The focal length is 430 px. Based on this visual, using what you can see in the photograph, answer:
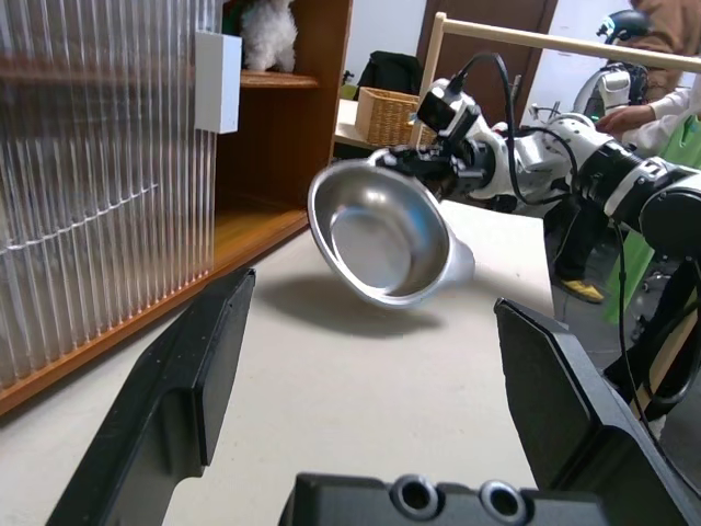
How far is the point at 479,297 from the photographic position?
406 millimetres

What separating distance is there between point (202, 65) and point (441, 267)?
0.227 meters

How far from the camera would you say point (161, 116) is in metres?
0.239

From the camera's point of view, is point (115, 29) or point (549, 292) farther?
point (549, 292)

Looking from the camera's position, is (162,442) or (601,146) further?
(601,146)

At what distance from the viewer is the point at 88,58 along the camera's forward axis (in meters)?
0.190

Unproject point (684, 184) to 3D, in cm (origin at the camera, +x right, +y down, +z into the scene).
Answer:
(27.0, -6.5, 34.5)

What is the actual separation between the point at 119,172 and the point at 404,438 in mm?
208

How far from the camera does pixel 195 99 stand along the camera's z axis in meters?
0.255

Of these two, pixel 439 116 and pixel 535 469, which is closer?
pixel 535 469

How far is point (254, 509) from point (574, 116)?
446 mm

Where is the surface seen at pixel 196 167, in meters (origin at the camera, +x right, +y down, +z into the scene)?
(-0.098, -0.063, 0.278)

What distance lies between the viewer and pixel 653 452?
0.211ft

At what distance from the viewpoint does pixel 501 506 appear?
6.1 cm

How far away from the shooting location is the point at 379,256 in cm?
37.8

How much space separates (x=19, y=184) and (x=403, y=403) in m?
0.226

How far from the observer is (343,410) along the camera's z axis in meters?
0.255

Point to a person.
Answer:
(657, 99)
